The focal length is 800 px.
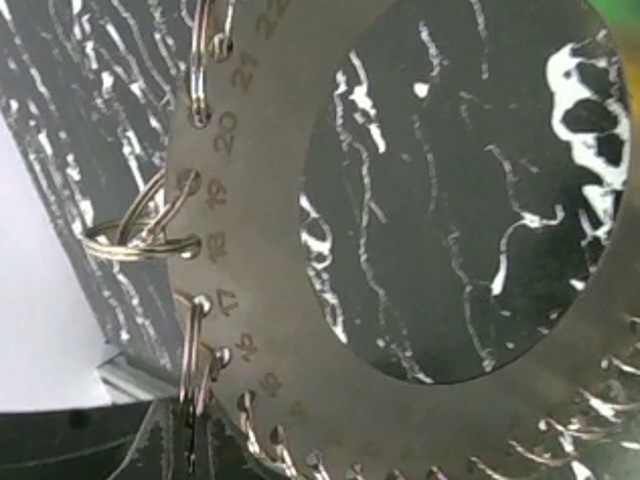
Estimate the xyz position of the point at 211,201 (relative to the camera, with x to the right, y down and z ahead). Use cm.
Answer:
(-1.9, -0.7, 13.9)

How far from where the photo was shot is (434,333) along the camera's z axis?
33.9cm

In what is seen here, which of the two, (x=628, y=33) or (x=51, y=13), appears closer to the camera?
(x=628, y=33)

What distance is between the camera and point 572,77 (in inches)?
9.43

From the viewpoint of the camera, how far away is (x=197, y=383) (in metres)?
0.143

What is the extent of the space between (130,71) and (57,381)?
1.400 feet

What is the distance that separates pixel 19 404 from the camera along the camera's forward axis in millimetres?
737

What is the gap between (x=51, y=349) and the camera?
754mm

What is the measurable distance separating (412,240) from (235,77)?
196 mm

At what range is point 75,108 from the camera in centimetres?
52.1

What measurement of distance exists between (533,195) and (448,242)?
4.8 cm

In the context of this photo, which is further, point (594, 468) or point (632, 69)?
point (594, 468)

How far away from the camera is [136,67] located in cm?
43.1

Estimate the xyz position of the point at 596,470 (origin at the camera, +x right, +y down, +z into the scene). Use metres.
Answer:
(0.101, 0.086, 0.303)

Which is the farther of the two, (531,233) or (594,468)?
(594,468)

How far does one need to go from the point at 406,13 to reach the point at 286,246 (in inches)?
6.12

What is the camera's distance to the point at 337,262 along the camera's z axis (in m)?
0.370
